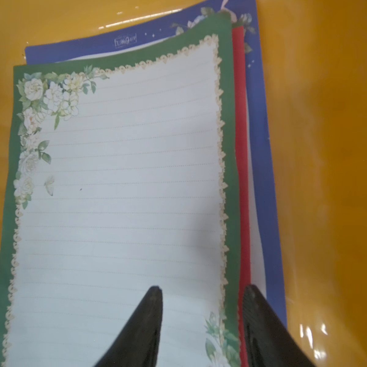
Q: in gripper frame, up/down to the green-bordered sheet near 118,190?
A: up: 2.3 cm
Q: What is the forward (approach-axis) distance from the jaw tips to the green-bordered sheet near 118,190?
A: 5.5 cm
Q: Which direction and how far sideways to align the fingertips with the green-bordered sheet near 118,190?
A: left: 5.3 cm
